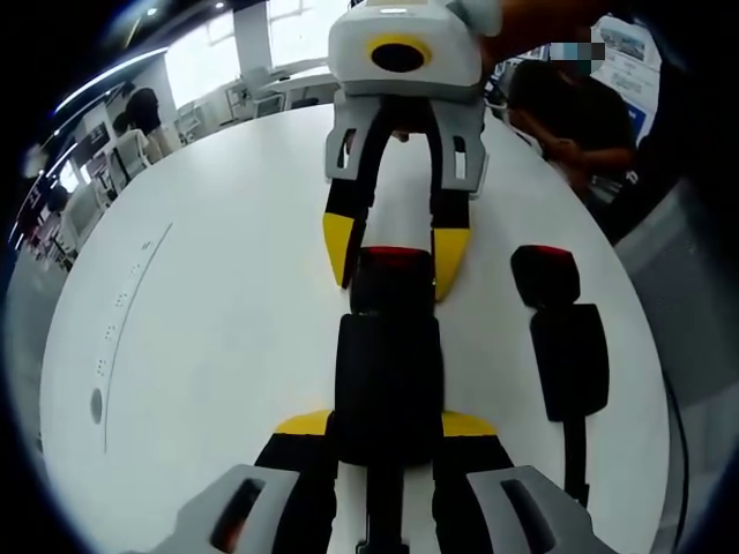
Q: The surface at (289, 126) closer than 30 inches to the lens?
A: Yes.
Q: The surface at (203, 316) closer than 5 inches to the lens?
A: No.
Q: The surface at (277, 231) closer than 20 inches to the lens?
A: Yes.
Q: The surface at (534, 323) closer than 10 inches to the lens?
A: Yes.
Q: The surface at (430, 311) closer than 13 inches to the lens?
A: Yes.
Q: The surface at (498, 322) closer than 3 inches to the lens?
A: No.
